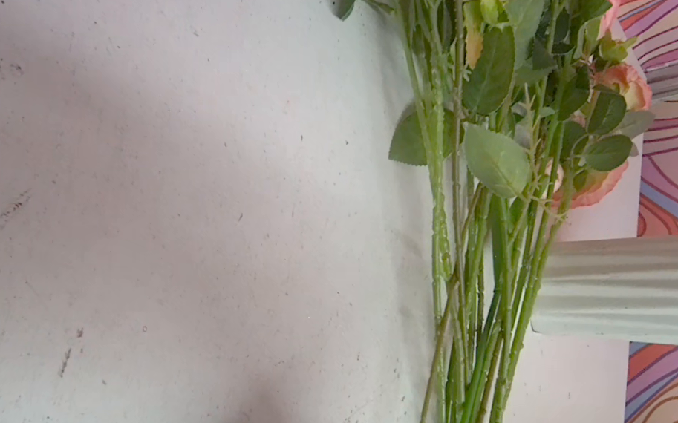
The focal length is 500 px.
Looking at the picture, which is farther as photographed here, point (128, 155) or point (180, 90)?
point (180, 90)

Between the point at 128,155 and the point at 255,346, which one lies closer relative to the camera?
the point at 128,155

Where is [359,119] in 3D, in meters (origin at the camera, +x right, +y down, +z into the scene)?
(0.010, -0.048, 0.309)

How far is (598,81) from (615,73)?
0.56 inches

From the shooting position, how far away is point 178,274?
0.681ft

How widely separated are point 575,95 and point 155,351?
37.2 centimetres

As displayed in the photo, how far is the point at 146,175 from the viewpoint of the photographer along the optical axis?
0.20 metres

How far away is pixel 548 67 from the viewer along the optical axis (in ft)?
1.19

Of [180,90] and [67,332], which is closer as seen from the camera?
[67,332]

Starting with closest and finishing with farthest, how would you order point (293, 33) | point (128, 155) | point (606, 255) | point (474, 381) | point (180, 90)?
point (128, 155), point (180, 90), point (293, 33), point (474, 381), point (606, 255)

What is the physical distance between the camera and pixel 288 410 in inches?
9.60

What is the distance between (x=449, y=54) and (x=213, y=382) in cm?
21.1

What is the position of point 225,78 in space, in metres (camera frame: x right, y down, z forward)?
(-0.054, -0.056, 0.239)

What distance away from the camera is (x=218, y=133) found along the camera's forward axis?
0.23m

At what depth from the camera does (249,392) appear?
227mm

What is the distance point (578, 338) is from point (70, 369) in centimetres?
52.9

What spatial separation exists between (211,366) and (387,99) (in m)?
0.20

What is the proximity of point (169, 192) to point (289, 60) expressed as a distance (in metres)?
0.10

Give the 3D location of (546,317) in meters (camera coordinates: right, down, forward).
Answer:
(0.181, 0.091, 0.454)

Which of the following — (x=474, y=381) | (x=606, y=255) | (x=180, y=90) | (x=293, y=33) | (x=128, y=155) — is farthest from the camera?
(x=606, y=255)

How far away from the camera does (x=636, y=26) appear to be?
77.4cm

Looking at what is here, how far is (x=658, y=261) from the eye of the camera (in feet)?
1.34

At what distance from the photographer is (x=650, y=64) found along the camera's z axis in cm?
83.7
